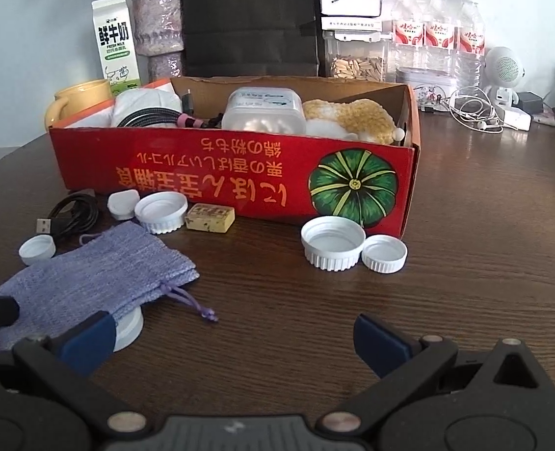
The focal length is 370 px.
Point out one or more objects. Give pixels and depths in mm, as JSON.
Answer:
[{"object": "white lid", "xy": [130, 326], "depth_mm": 180}]

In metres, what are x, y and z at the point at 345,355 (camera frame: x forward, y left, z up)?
(0.173, -0.035, -0.064)

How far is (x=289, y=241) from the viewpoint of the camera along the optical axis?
10.06 inches

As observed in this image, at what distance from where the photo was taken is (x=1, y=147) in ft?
3.494

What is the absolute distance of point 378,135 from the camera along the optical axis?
0.337m

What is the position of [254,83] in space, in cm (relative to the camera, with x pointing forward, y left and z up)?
(44.6, 2.7, 18.2)

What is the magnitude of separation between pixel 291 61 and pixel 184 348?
1.834 feet

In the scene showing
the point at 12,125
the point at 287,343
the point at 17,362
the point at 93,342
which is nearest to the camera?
the point at 17,362

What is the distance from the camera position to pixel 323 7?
20.41 inches

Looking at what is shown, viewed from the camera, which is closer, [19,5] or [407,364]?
[407,364]

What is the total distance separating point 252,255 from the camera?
0.241 meters

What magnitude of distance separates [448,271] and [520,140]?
39.5 cm

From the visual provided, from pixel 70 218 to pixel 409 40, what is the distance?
623 mm

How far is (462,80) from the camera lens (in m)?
0.598

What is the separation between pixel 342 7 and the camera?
1.682 ft

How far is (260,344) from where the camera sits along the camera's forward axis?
180 mm

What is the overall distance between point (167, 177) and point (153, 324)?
0.132 meters

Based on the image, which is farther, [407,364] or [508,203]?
[508,203]
